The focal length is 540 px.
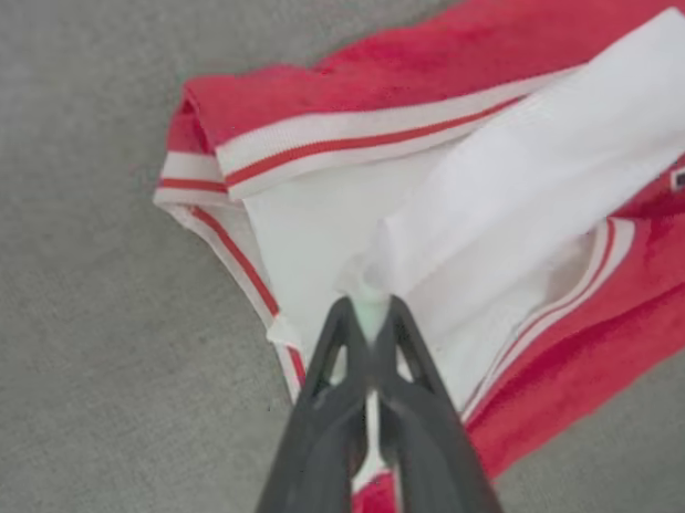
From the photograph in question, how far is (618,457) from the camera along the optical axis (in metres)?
0.23

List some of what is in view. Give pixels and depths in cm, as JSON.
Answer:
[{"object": "white sleeve", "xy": [552, 166], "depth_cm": 18.2}]

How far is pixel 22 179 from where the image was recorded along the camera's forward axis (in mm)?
203

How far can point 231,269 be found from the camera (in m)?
0.20

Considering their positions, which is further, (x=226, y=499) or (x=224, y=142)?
(x=226, y=499)

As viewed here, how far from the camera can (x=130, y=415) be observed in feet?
0.68

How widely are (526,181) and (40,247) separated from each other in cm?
17.5

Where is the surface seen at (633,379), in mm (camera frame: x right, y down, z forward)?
(120, 51, 220)

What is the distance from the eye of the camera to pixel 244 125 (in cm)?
17.4

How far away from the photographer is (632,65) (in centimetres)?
18.6

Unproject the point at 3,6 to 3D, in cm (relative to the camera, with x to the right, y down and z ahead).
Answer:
(-12.8, -9.5, 20.3)

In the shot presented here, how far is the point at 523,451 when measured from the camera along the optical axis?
221mm

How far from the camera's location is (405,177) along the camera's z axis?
18.1cm

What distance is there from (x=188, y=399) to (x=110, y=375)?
30 millimetres

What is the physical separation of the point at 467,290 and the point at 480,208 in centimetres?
2.7

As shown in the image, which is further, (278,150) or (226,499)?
(226,499)

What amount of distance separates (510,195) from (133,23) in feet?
0.50
